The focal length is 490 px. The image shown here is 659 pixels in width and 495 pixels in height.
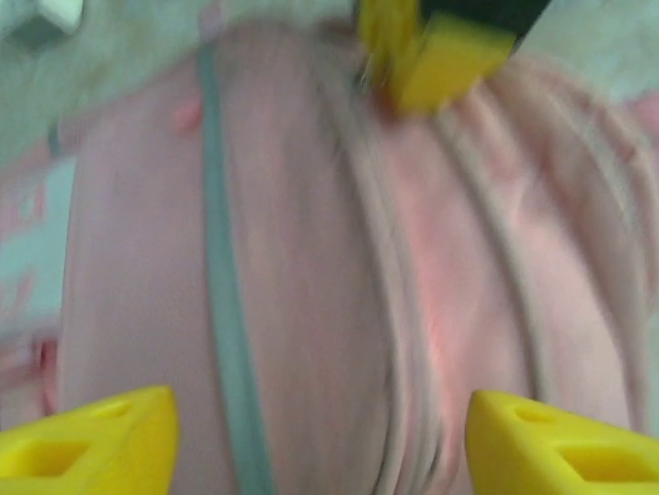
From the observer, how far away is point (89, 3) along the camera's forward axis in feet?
1.63

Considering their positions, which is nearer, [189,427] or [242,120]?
[189,427]

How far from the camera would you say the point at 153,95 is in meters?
0.23

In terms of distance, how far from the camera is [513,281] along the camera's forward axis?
0.496 ft

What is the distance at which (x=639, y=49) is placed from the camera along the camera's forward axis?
0.855 feet

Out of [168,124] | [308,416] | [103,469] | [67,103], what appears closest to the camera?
[103,469]

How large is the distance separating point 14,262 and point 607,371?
0.896ft

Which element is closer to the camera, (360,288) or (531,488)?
(531,488)

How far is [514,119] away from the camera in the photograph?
18.9 centimetres

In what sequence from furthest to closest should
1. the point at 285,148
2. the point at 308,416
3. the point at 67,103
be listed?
the point at 67,103
the point at 285,148
the point at 308,416

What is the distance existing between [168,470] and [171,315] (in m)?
0.09

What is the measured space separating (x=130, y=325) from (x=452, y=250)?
12.1cm

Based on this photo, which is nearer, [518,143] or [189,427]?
[189,427]

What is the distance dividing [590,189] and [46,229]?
0.25 m

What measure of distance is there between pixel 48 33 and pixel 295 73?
0.42 metres

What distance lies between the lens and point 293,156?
17.6 cm

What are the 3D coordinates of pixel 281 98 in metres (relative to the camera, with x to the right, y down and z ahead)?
(-0.019, -0.057, 0.188)

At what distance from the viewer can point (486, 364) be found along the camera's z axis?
143 mm

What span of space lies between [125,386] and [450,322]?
0.12 metres

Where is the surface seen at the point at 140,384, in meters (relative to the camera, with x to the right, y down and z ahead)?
(-0.067, 0.049, 0.174)

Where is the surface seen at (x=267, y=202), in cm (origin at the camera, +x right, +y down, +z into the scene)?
(-2.2, -1.6, 17.4)

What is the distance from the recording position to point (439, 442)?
130mm

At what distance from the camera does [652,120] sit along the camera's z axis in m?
0.24
